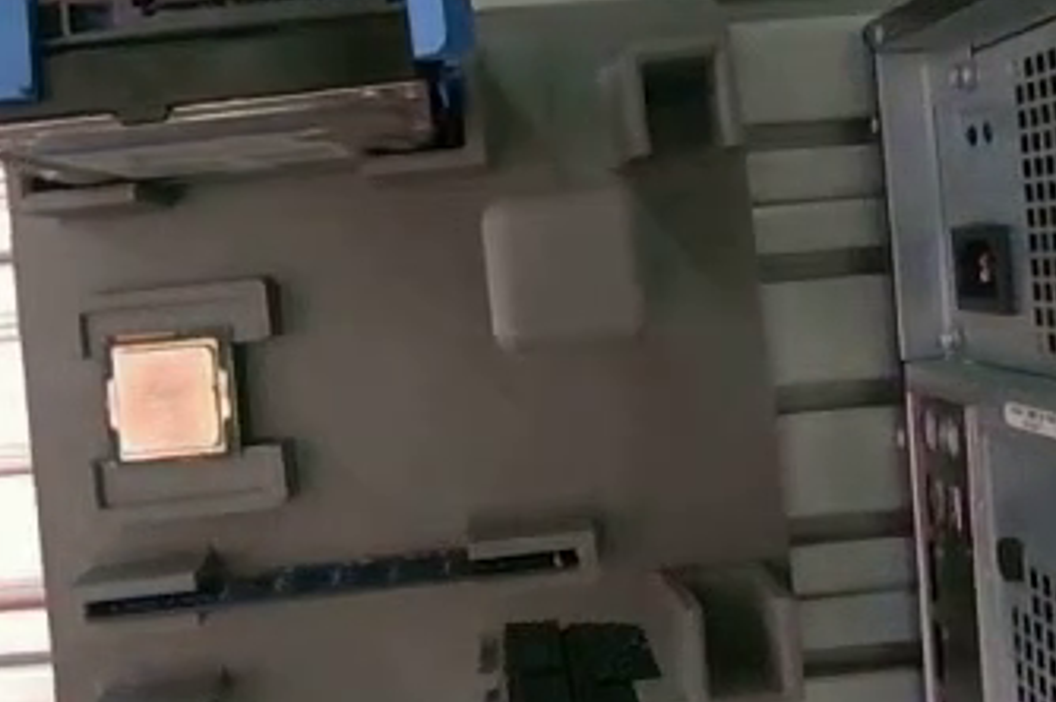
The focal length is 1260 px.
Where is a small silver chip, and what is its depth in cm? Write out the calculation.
Pixel: (165, 381)
Edges: (109, 400), (232, 400)
Apparent size = 232 - 109 = 123 px
Physical size ≈ 3.5 cm
Depth = focal length × physical size / apparent size = 1260 × 3.5 / 123 = 35.9 cm
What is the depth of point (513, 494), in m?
0.37
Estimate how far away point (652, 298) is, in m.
0.37
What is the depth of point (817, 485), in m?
0.38
